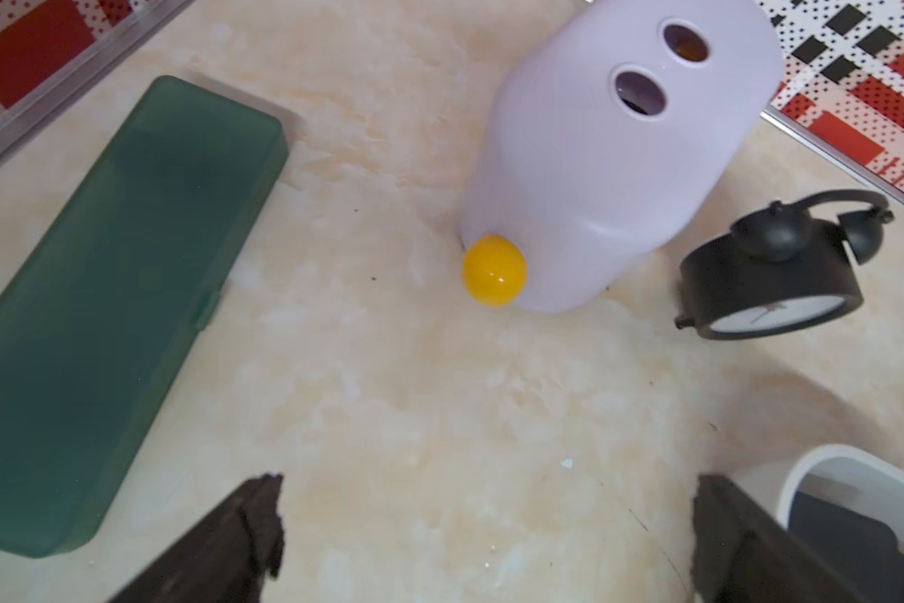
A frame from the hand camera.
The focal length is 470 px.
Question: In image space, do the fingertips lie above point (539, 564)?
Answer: Yes.

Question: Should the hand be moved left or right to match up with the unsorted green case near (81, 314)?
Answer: Left.

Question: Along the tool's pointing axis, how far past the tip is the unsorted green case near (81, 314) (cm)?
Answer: 10.1 cm.

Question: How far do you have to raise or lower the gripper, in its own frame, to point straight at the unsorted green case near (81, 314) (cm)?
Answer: Down 3.0 cm.

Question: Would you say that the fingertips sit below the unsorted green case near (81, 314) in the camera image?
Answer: Yes.

